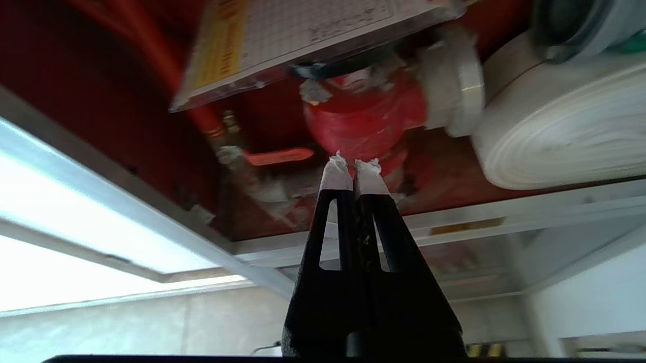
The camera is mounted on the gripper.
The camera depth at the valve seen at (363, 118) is 28.8 centimetres.
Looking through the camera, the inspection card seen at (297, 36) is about 23.0 centimetres away.
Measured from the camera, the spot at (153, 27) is 26.8 centimetres away.
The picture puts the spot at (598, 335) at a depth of 79.4 centimetres.
